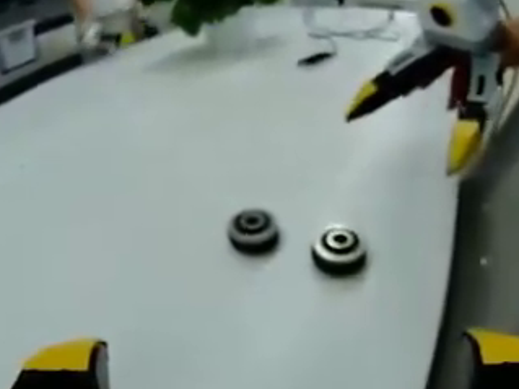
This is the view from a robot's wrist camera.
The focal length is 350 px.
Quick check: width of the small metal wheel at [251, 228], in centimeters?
4.1 centimeters.
